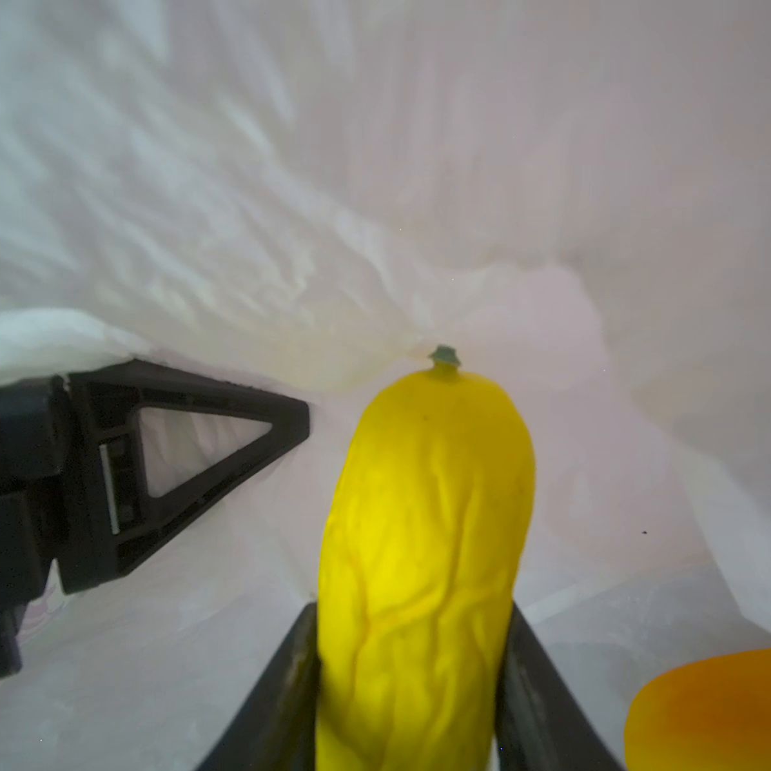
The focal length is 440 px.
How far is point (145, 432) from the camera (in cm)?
14.7
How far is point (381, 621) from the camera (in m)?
0.068
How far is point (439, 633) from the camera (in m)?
0.067
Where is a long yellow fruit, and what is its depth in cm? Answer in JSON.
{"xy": [420, 536], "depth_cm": 6.9}
